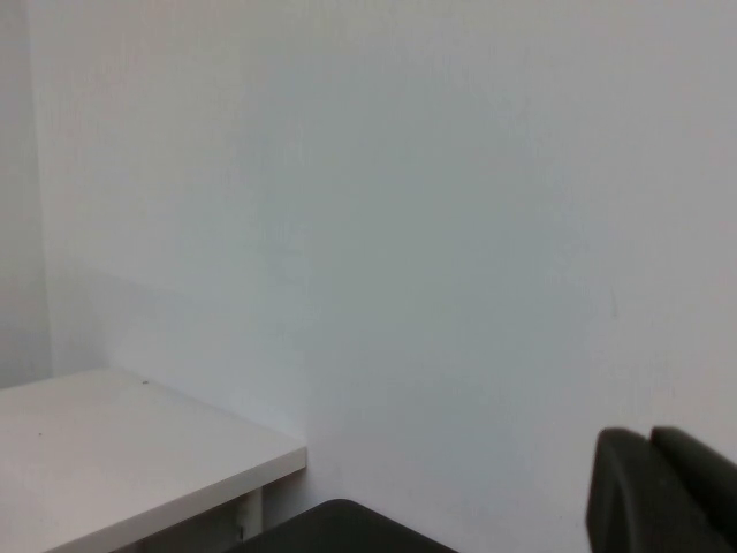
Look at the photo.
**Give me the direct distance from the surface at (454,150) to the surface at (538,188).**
0.096 m

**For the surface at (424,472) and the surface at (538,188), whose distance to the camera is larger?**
the surface at (424,472)

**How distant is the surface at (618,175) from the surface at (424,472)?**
0.377 m

